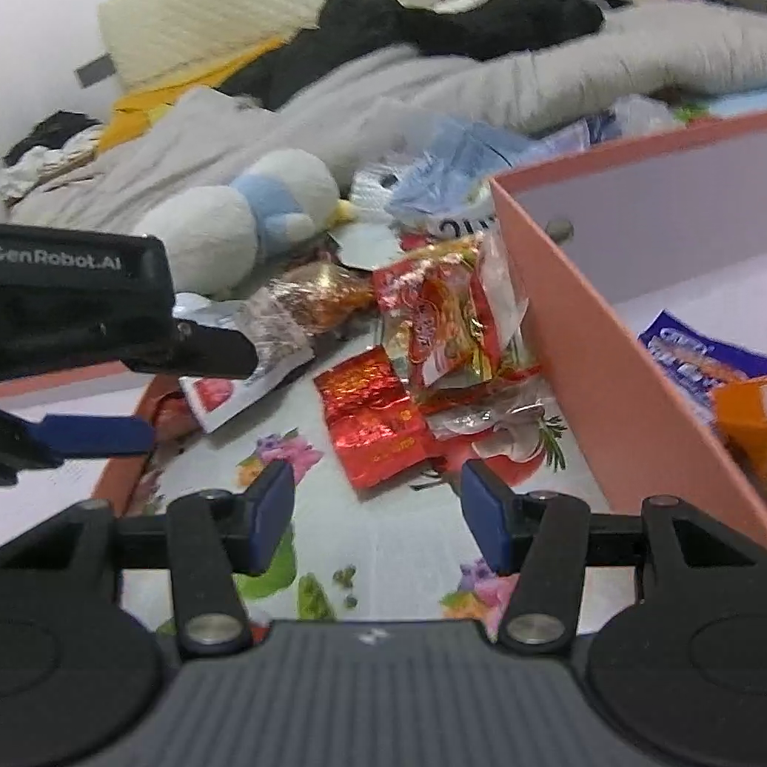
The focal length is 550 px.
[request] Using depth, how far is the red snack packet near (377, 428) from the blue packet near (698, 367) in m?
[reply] about 0.19 m
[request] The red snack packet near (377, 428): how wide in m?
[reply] about 0.06 m
